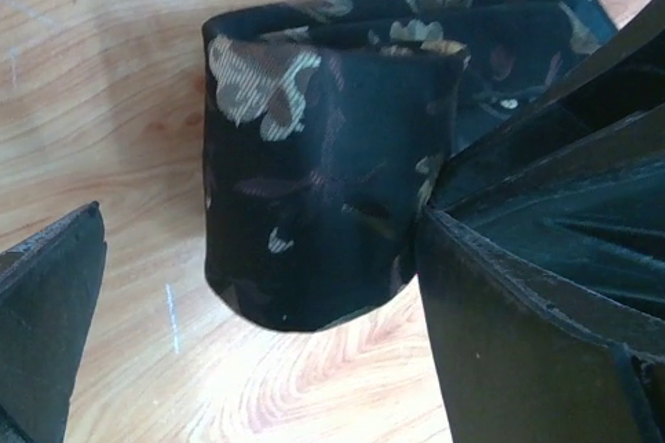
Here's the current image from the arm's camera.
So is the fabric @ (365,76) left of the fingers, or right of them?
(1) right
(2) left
(1) right

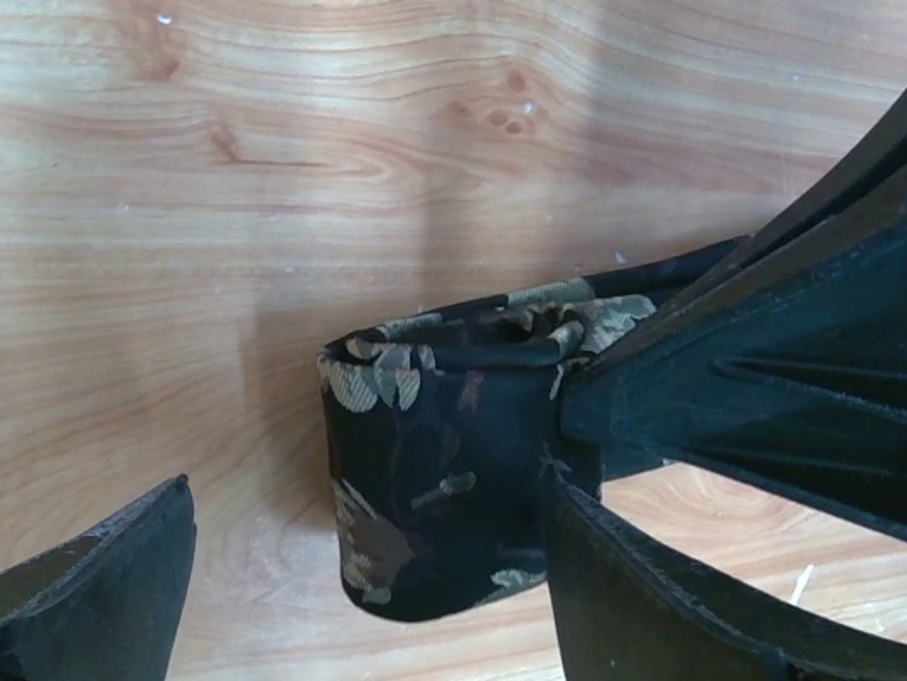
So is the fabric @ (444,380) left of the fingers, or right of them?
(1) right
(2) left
(1) right

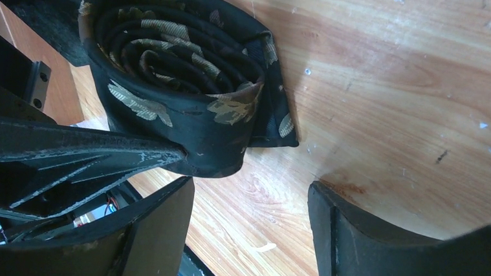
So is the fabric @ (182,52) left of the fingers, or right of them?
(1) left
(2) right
(1) left

